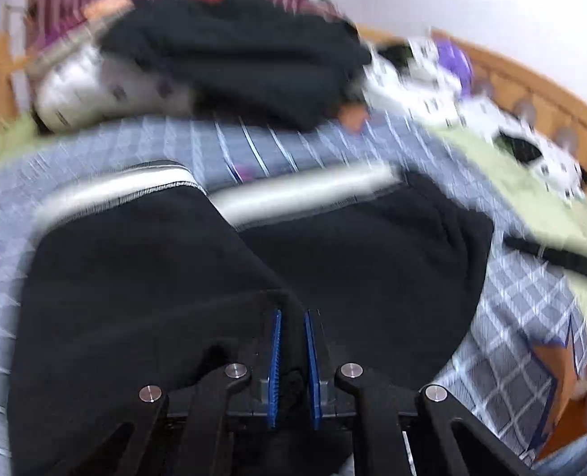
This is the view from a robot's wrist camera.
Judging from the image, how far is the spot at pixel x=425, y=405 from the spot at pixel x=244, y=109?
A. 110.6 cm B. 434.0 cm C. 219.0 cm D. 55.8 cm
D. 55.8 cm
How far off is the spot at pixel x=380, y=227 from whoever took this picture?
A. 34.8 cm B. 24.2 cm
B. 24.2 cm
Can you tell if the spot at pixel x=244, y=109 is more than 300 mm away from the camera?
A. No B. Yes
B. Yes
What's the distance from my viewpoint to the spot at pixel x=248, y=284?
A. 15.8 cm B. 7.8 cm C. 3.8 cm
A. 15.8 cm
